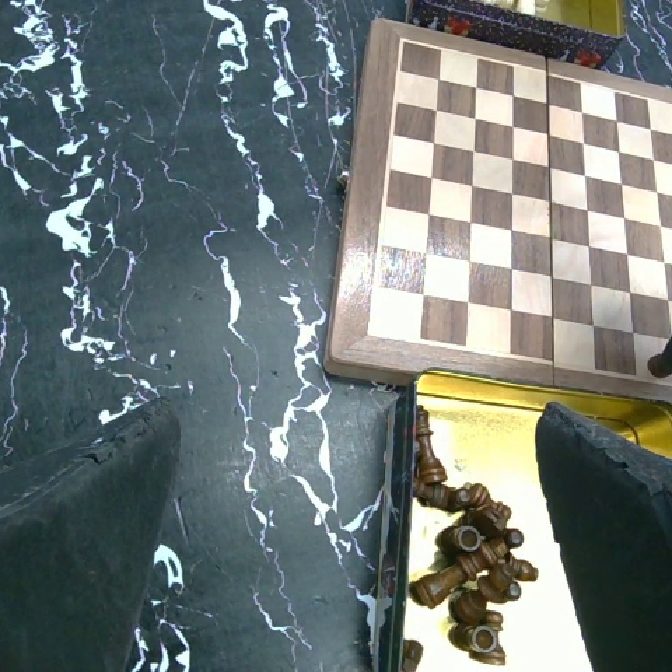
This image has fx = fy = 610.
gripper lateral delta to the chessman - 7 centimeters to the right
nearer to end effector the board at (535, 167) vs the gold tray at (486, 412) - the gold tray
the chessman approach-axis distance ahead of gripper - 3 centimeters
